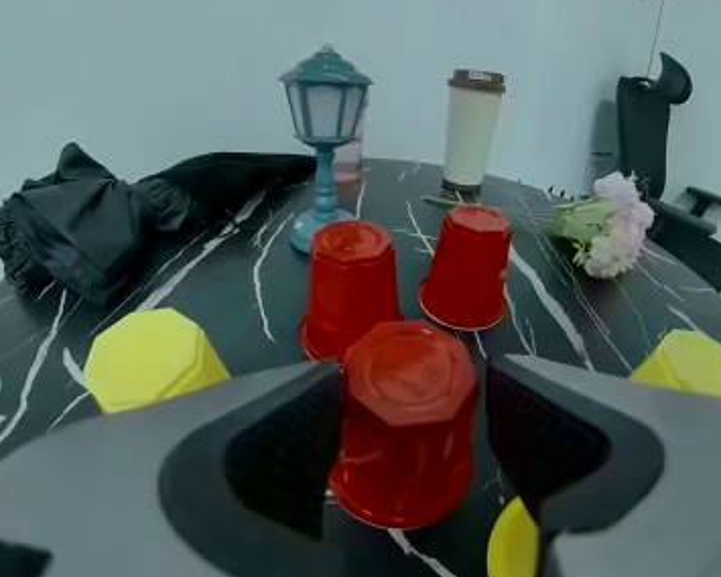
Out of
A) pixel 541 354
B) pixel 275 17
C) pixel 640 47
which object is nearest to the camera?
pixel 541 354

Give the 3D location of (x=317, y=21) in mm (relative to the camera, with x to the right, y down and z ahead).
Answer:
(-97, -476, 425)

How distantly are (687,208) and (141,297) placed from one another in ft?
5.980

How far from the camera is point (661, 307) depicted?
224mm

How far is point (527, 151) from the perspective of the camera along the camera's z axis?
2.902ft

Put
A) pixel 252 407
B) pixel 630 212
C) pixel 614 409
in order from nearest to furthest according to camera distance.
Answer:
pixel 614 409
pixel 252 407
pixel 630 212

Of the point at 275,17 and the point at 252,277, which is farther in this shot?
the point at 275,17

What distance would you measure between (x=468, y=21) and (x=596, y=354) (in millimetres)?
782

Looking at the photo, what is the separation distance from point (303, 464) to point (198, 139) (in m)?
0.556

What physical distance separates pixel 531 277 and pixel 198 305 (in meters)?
0.300

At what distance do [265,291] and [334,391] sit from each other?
0.166 metres

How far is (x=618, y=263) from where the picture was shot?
0.226 m

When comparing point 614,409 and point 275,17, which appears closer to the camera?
point 614,409

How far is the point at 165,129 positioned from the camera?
1.442ft

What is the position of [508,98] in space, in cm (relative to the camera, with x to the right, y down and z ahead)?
(44.3, -56.1, 72.9)

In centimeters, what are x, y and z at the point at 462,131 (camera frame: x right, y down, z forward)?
(14.9, -23.1, 39.5)

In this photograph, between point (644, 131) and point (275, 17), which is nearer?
point (275, 17)

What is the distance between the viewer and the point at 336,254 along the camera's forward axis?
167 mm

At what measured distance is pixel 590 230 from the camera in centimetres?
26.2

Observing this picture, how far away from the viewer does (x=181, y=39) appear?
0.361 m

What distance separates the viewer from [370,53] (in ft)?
1.655

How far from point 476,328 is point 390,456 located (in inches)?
5.40

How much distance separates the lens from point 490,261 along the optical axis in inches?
7.84
